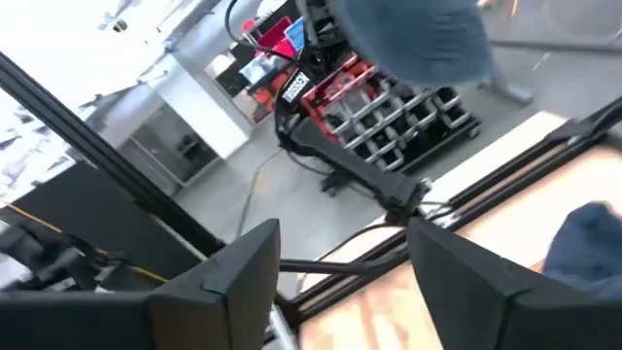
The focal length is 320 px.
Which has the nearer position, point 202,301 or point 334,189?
point 202,301

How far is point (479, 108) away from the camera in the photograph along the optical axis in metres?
2.532

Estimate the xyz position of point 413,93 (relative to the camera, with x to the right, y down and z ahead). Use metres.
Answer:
(0.725, -0.601, 2.242)

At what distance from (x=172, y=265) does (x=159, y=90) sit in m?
3.421

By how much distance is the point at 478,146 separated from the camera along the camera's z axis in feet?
7.180

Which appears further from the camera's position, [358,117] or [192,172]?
[192,172]

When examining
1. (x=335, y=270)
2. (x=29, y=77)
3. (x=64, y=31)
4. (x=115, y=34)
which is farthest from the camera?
(x=115, y=34)

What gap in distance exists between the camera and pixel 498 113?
2.331m

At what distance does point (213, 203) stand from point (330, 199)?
113.21 inches

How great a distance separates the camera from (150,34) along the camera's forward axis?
4614 mm

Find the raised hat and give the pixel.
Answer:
[418,34]

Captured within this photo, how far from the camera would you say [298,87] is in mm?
540

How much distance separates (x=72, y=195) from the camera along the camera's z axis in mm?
2563

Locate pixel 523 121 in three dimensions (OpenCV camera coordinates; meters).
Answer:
(1.413, -0.380, 2.081)

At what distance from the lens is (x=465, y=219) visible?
25.63 inches

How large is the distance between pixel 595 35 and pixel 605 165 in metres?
2.504

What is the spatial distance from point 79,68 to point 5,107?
0.926 metres

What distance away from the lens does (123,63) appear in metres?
4.605
